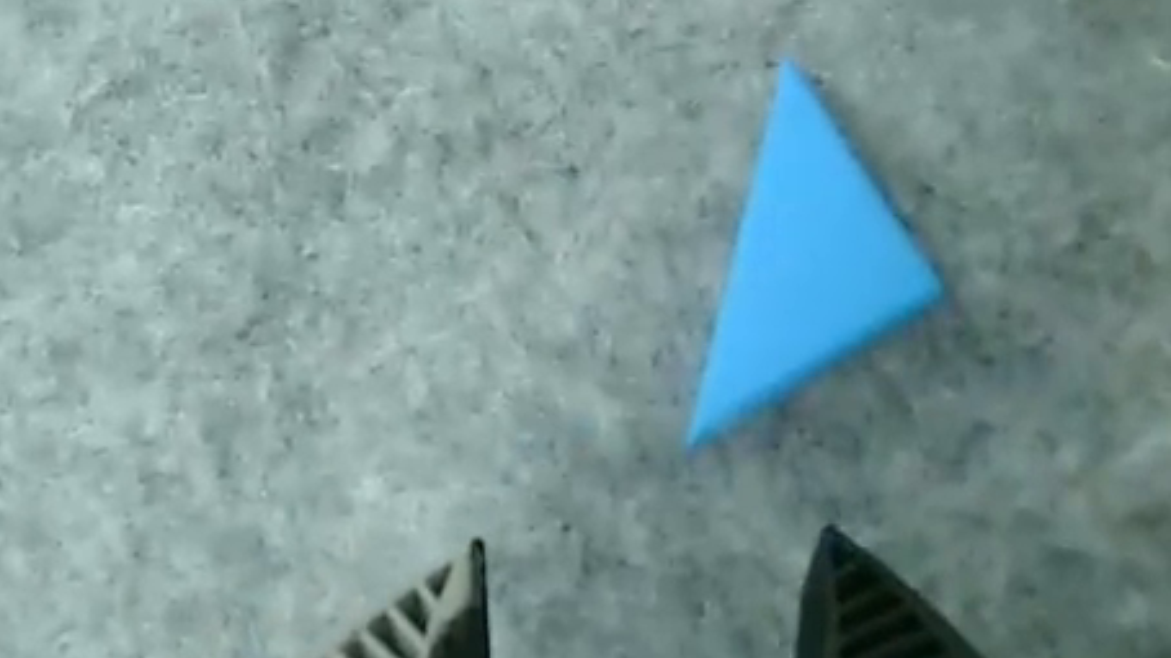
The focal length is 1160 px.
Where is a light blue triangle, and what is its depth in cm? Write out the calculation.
Pixel: (808, 269)
Endpoints: (734, 252), (934, 302)
Size in pixels = √((934 − 734)² + (302 − 252)²) = 206 px
Real size ≈ 2.4 cm
Distance from the camera = focal length × real size ÷ size in pixels = 1160 × 2.4 ÷ 206 = 13.5 cm
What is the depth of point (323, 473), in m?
0.150
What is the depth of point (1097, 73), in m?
0.143
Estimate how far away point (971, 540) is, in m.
0.137
